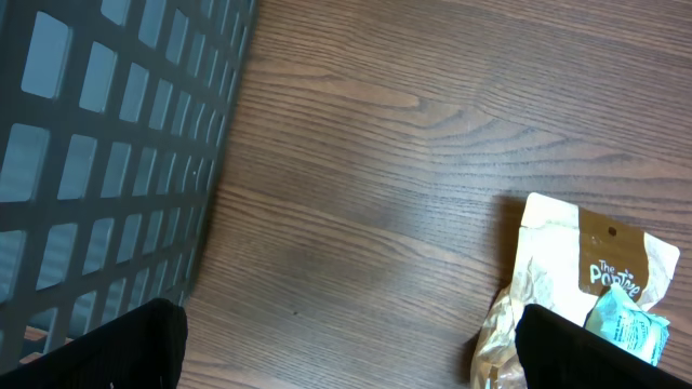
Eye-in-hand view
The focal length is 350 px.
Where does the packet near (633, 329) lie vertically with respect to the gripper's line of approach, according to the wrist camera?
Viewed through the wrist-mounted camera, the packet near (633, 329) is displaced vertically from the gripper's boresight by 11.3 cm down.

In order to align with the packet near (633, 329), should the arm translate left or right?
From the hand's current position, the packet near (633, 329) is to the right.

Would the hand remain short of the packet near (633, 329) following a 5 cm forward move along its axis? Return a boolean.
true

